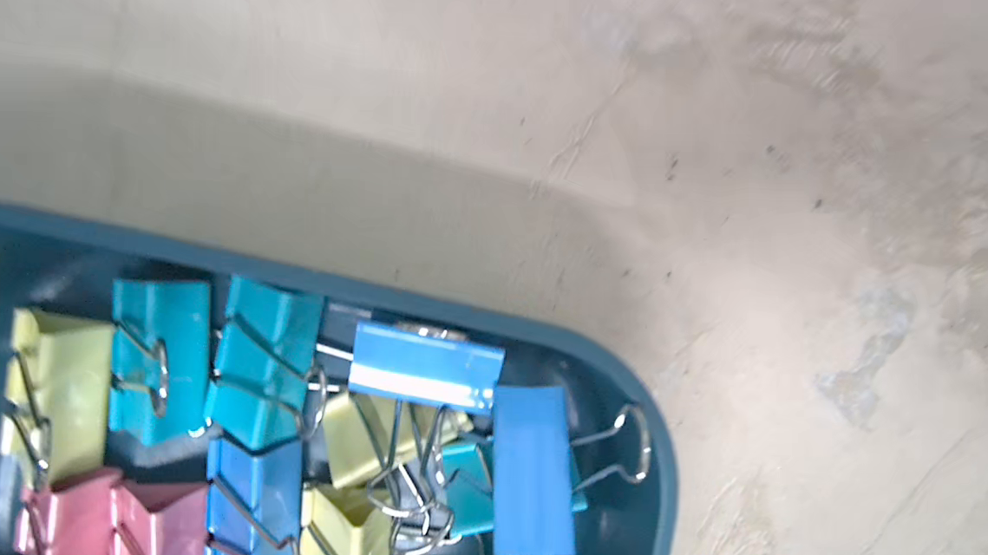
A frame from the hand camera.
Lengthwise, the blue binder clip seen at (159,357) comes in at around 2 inches.
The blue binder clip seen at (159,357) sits 8 inches from the camera.
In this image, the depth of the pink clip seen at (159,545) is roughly 8 inches.
